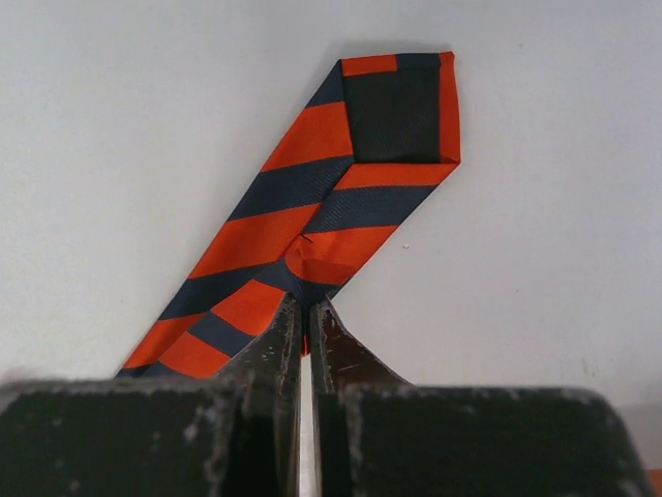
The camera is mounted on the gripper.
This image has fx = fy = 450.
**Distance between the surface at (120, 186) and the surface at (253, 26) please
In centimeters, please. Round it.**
10 centimeters

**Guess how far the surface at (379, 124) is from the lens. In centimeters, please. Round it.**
20 centimeters

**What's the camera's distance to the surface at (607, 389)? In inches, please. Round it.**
9 inches

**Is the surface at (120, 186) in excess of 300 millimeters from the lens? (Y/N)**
N

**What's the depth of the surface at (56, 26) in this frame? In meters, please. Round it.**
0.19 meters

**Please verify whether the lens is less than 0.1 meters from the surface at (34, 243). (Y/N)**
N

